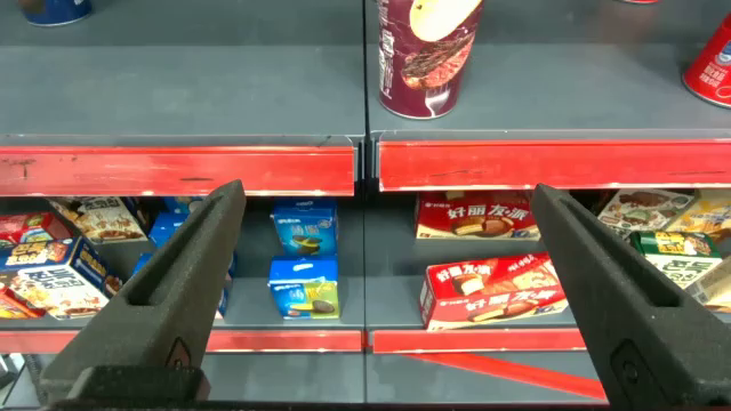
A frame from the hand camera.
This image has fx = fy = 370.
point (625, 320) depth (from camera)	8 centimetres
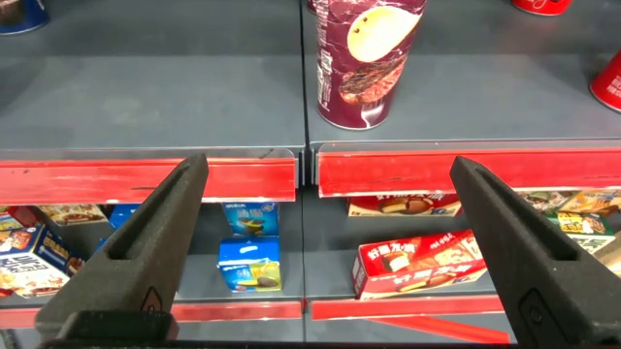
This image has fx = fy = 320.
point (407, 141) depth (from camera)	26 centimetres
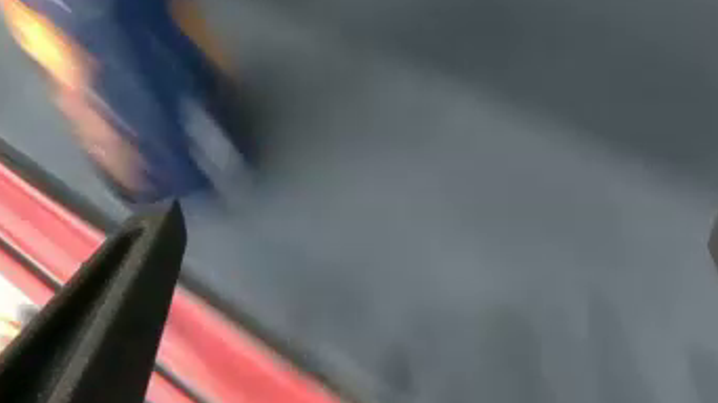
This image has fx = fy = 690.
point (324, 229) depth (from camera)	30 centimetres
